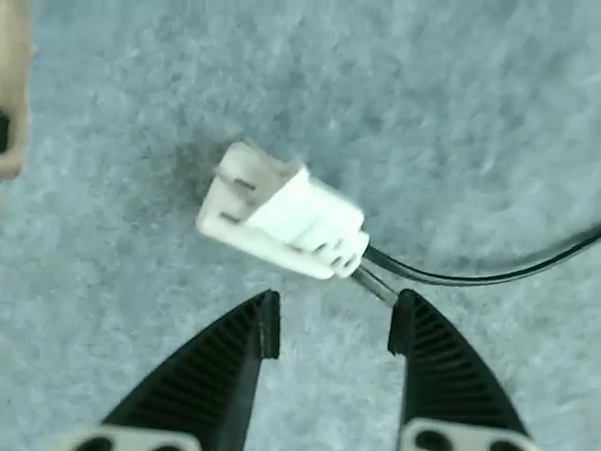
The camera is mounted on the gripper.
1. The point at 431,323 and the point at 337,179: which is further from the camera?
the point at 337,179
2. Can you estimate how far the point at 224,126 is from the white plug at 282,214?
3.5cm
3. So how far away from us is the white plug at 282,214 in this picture?
14.0cm
4. Camera-to-point at 420,214 range?
16.3cm
5. Say whether the point at 293,26 is located less than 30cm from the camera that shot this.
yes
6. The point at 431,323 to the point at 484,309, how far?
8.3cm
7. Depth reading at the point at 484,309?
18.1cm
8. So is the point at 284,209 further from the camera than 10cm, would you say?
yes
